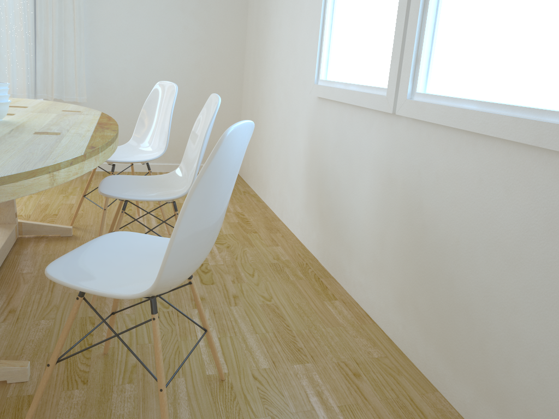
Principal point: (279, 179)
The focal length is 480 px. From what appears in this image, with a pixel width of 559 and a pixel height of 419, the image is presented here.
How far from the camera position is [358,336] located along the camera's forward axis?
1.97 m

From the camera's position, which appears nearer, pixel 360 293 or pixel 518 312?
pixel 518 312

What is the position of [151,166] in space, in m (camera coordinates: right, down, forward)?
(-1.18, -0.11, 4.44)

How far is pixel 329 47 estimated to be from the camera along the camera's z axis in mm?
2620

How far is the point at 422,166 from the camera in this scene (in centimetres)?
177

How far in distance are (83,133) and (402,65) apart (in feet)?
4.11

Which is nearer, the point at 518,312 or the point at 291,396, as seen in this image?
the point at 518,312

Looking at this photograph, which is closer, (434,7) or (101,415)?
(101,415)

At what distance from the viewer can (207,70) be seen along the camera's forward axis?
4.39 metres

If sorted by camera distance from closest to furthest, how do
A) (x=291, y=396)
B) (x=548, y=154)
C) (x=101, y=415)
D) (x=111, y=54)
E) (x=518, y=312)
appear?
(x=548, y=154) → (x=518, y=312) → (x=101, y=415) → (x=291, y=396) → (x=111, y=54)

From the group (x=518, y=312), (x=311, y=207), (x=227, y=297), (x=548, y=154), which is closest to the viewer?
(x=548, y=154)

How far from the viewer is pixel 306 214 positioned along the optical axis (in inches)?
114

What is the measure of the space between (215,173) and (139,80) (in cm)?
338

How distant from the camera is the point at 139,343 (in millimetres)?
1795

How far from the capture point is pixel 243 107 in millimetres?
4508

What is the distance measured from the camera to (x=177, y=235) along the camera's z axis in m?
1.12

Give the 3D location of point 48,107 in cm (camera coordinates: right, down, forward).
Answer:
(-123, -38, 258)

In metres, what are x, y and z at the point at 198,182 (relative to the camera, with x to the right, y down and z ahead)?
(-0.19, 0.01, 1.10)

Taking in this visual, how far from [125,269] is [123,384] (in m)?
0.46

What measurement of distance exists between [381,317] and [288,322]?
39 cm

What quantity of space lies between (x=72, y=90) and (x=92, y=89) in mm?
170

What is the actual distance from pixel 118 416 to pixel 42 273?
110 cm

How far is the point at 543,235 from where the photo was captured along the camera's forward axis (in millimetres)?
1255
